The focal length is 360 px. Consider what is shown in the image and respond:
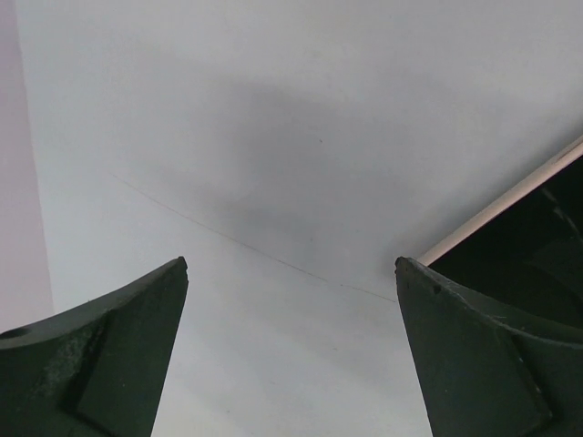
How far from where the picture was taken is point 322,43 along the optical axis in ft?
0.539

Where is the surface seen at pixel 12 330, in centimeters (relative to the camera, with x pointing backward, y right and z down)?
(-7.8, -6.3, 2.4)

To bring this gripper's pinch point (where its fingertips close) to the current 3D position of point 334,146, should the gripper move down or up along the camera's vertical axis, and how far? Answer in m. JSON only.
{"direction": "up", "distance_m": 0.055}

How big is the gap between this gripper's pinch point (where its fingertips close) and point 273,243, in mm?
67

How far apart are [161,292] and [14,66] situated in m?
0.264

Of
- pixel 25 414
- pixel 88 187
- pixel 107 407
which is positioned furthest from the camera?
pixel 88 187

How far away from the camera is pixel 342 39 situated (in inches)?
6.31

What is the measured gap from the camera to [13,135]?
28.8 centimetres

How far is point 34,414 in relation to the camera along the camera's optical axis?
66mm

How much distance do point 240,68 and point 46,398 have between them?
16.7 centimetres

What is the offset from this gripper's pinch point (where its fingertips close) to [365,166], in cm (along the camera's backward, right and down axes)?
(-2.5, 3.7, -4.5)

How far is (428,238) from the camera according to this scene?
172 mm

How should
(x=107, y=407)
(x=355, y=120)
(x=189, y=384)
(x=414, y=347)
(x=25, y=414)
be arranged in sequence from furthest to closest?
(x=189, y=384) → (x=355, y=120) → (x=414, y=347) → (x=107, y=407) → (x=25, y=414)

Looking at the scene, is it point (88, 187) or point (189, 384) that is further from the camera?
point (189, 384)

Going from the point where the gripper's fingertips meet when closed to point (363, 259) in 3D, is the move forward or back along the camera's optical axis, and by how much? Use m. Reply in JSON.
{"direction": "forward", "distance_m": 0.042}

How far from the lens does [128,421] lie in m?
0.098

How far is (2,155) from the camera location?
287 mm

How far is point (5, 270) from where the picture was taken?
326 millimetres

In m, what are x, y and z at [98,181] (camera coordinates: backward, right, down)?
(-0.271, -0.150, -0.030)

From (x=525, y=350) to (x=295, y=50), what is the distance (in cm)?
15.6

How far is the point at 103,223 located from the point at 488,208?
27.3 cm

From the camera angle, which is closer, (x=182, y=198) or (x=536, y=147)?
(x=536, y=147)

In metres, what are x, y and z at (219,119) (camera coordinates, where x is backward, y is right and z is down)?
(-0.203, -0.043, -0.058)

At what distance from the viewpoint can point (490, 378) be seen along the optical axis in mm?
76

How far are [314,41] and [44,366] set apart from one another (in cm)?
16.0

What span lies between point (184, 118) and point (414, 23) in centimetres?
13.6

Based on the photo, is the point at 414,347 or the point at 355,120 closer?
the point at 414,347
